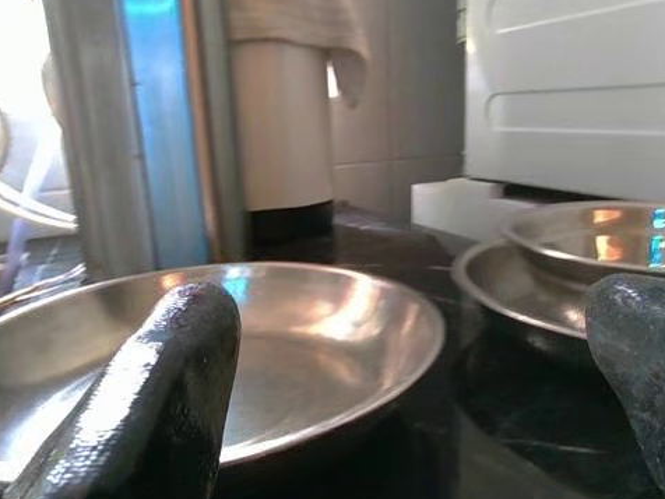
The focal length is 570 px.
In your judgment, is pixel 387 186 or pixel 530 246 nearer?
pixel 530 246

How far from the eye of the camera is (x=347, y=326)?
0.858 ft

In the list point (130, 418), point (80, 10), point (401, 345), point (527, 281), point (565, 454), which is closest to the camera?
point (130, 418)

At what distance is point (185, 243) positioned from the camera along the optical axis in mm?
370

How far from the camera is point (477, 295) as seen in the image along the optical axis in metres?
0.243

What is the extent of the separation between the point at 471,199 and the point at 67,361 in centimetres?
40.6

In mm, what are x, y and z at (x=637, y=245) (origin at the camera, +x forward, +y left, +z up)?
(295, -165, 2)

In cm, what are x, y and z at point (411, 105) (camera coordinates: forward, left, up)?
(71.3, -10.0, 18.1)

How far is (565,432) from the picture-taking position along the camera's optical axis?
0.201m

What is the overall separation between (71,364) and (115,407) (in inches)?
8.28

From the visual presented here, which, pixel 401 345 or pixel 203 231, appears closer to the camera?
pixel 401 345

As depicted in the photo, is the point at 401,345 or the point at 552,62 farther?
the point at 552,62

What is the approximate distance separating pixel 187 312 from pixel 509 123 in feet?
1.536

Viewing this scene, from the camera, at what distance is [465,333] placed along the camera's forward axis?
285 millimetres

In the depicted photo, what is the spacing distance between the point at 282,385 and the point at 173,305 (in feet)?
0.530

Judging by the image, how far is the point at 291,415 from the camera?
223 millimetres

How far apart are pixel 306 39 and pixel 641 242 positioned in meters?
0.319

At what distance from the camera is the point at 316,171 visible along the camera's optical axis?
51.4 centimetres

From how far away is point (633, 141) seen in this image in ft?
1.281

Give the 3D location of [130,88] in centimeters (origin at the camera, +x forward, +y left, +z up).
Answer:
(34.4, 12.1, 9.6)

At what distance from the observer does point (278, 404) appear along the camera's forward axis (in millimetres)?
232

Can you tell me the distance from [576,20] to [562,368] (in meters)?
0.312

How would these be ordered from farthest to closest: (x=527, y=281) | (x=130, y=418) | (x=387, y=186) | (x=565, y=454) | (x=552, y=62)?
(x=387, y=186)
(x=552, y=62)
(x=527, y=281)
(x=565, y=454)
(x=130, y=418)
